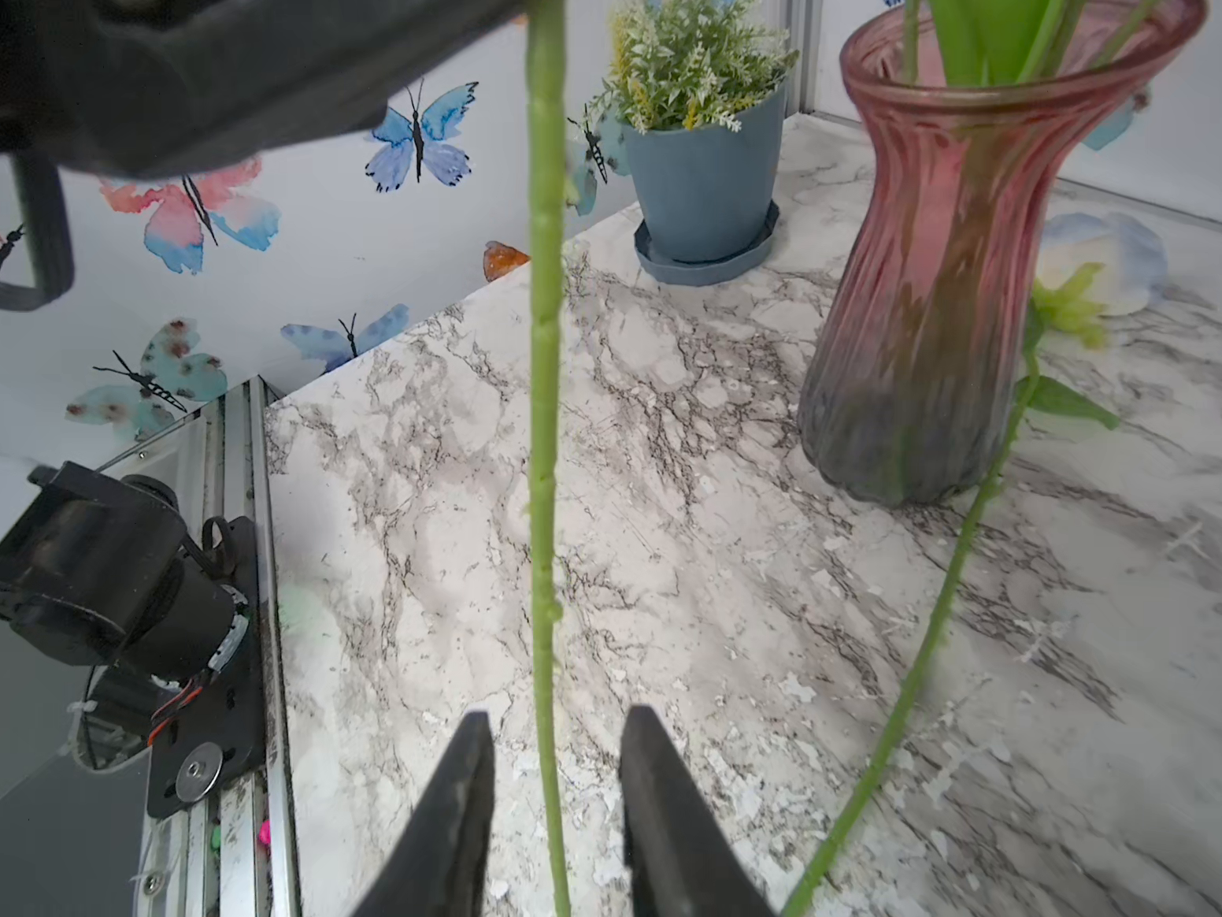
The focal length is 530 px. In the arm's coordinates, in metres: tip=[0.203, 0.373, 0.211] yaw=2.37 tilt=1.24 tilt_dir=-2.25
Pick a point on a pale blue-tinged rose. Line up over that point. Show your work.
Pale blue-tinged rose: at (1100, 258)
Where the gripper would land: (661, 889)
Error right in the picture ≈ 0.307 m
Error up in the picture ≈ 0.268 m
Picture right, in the arm's axes = (cos(yaw), sin(yaw)) = (cos(2.37), sin(2.37)) = (-0.717, 0.697)
Picture up, in the arm's axes = (-sin(yaw), cos(yaw)) = (-0.697, -0.717)
Move = error right × picture right + error up × picture up = 0.307 × (-0.717, 0.697) + 0.268 × (-0.697, -0.717) = (-0.407, 0.022) m
New position = tip + move = (0.203, 0.373) + (-0.407, 0.022) = (-0.204, 0.395) m
Distance to move = √((-0.407)² + 0.022²) = 0.408 m
Lined up to begin with (within 0.02 m)? 0.408 ≥ 0.02, so no
